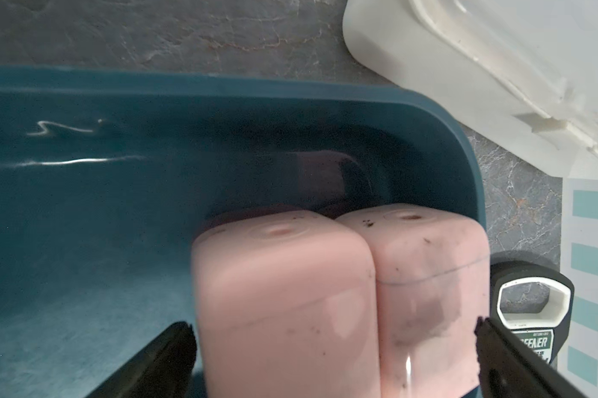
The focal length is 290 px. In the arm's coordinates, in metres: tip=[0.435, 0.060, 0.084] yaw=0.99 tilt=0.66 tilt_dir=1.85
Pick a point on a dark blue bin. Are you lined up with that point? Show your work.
Dark blue bin: at (83, 168)
Going straight down, the gripper lands at: (334, 344)
Offset right in the image ≈ -0.083 m
Offset up in the image ≈ 0.056 m
Image right, in the arm's axes = (cos(yaw), sin(yaw)) = (cos(0.99), sin(0.99)) = (0.549, 0.836)
Image up, in the arm's axes = (-sin(yaw), cos(yaw)) = (-0.836, 0.549)
Move = offset right · image right + offset up · image up = -0.083 · (0.549, 0.836) + 0.056 · (-0.836, 0.549) = (-0.092, -0.039) m
New position = tip + move = (0.435, 0.060) + (-0.092, -0.039) = (0.343, 0.021) m
Distance to move = √((-0.092)² + (-0.039)²) = 0.100 m
Lined up (within 0.02 m)? 0.100 ≥ 0.02, so no
